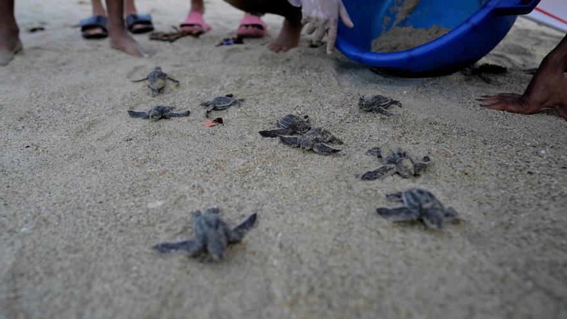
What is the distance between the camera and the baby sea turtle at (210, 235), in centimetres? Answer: Around 42.8 centimetres.
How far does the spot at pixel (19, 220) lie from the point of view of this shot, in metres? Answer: It's about 0.480 metres away.
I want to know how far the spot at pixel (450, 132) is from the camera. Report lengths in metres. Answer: The depth is 0.619 metres.
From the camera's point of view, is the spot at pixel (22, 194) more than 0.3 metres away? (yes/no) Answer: yes
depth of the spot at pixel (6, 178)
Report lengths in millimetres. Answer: Depth: 550 millimetres.
